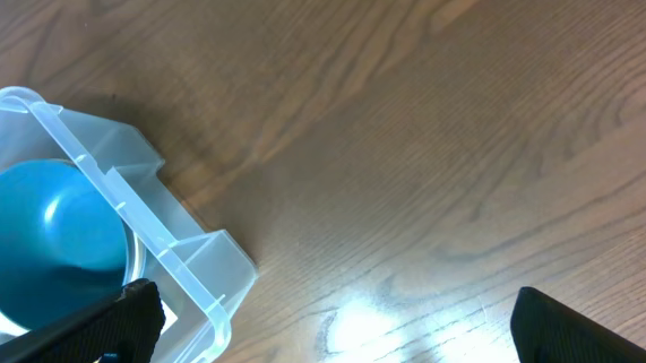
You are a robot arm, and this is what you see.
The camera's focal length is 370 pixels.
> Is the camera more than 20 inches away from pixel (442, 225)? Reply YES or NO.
NO
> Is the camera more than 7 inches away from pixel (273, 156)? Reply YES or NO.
YES
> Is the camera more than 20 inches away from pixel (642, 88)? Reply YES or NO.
NO
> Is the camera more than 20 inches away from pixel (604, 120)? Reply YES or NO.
NO
